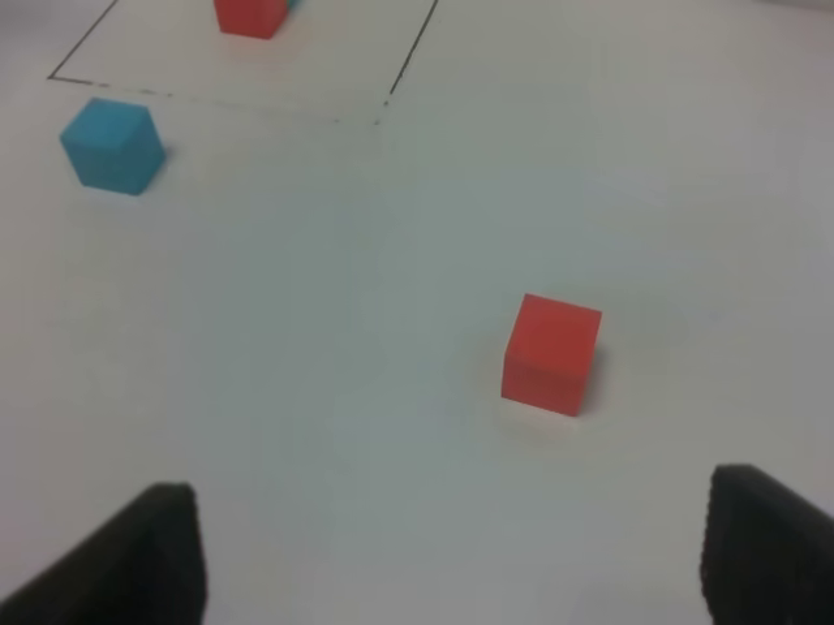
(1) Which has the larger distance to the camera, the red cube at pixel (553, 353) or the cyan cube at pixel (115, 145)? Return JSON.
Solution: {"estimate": "cyan cube"}
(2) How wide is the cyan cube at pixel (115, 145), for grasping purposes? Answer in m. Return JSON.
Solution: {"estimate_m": 0.062}
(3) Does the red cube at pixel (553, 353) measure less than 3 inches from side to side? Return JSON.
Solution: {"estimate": true}
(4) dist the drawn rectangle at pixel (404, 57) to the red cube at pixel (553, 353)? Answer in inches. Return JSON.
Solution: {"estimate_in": 11.9}
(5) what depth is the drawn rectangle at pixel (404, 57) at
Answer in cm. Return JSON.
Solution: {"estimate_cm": 58.3}
